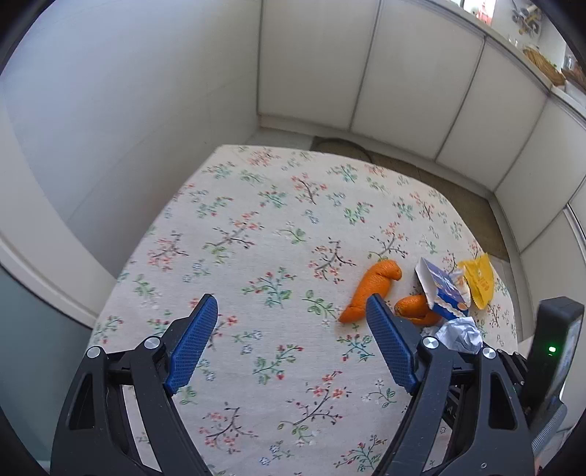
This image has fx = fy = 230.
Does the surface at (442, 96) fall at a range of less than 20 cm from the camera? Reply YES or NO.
NO.
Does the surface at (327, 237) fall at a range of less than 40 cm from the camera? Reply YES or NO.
YES.
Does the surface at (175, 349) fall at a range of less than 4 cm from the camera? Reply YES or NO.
NO.
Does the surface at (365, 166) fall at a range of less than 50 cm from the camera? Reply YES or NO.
YES.
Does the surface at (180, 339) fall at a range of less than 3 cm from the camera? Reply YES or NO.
NO.
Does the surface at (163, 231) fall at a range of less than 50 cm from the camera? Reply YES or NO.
YES.
